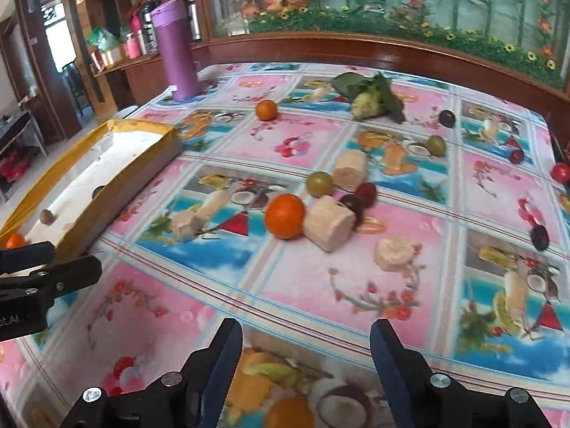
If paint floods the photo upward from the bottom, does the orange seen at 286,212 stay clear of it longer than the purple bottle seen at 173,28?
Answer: no
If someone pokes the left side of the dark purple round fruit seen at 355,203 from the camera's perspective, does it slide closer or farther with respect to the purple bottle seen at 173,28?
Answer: farther
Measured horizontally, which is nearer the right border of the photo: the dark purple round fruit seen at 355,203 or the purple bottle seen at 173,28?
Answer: the dark purple round fruit
